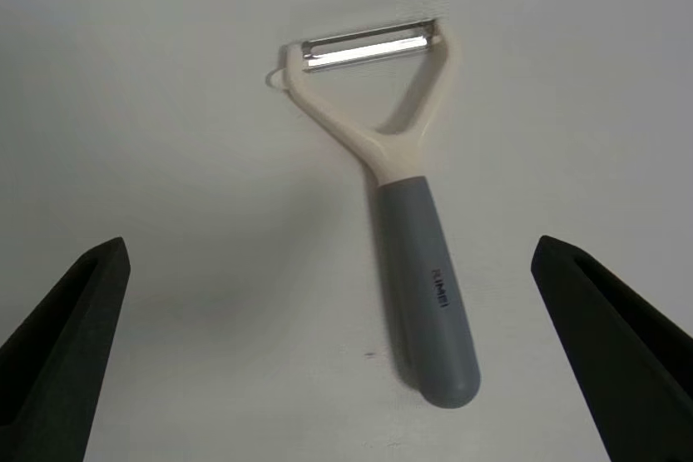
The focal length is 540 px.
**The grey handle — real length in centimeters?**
8.3 cm

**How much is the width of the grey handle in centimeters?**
2.2 cm

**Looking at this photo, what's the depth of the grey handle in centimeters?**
18.7 cm

